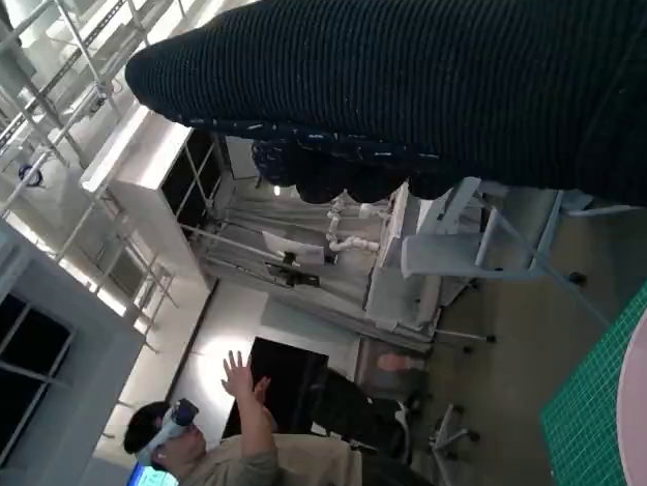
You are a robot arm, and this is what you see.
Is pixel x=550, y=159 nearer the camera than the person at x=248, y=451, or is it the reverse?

pixel x=550, y=159

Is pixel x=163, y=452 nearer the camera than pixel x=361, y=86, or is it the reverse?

pixel x=361, y=86

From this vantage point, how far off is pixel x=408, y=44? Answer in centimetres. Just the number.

7.1

